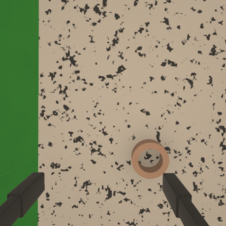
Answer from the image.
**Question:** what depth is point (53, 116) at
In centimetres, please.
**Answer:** 26.3 centimetres

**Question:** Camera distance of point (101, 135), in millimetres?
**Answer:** 261 millimetres

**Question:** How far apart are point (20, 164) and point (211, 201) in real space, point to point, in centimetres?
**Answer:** 27.5 centimetres

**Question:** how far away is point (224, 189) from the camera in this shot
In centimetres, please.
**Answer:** 25.7 centimetres

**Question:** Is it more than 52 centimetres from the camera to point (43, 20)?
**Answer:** no

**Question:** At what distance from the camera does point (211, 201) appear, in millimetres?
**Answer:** 260 millimetres

